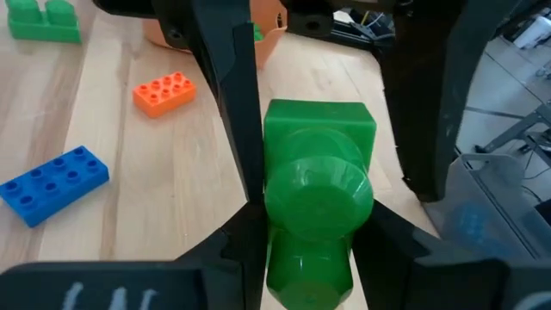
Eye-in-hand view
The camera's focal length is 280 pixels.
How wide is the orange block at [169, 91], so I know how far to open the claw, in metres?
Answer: ~0.039m
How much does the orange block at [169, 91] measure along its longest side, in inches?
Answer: ~2.7in
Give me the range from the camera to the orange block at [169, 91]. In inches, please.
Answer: ~12.2in
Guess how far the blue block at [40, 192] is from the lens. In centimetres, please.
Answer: ~20.4cm
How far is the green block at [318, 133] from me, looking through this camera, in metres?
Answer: ~0.077m
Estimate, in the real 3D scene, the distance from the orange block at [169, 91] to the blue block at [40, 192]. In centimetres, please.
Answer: ~15.4cm
